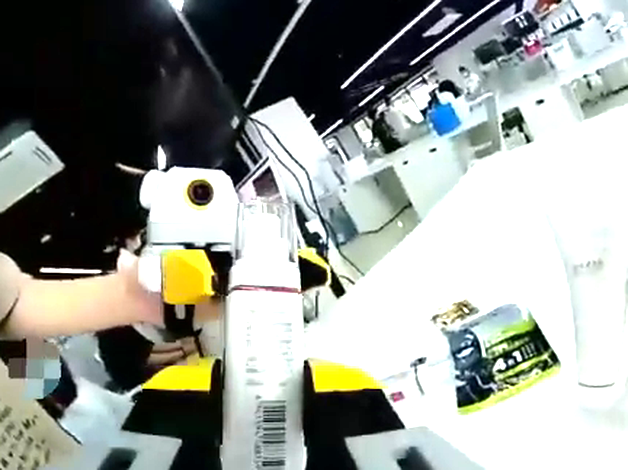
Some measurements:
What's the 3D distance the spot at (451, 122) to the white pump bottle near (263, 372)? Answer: 303.5cm.
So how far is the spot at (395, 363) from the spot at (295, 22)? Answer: 344.2cm.
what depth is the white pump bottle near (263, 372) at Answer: 9.6cm.
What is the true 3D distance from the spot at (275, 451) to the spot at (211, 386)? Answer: 3.2cm.
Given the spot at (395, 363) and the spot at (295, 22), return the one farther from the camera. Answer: The spot at (295, 22).
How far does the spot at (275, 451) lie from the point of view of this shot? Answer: 8.4cm.
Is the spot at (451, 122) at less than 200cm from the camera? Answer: No.
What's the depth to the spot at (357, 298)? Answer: 67.0cm.
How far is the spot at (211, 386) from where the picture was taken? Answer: 8.6cm.
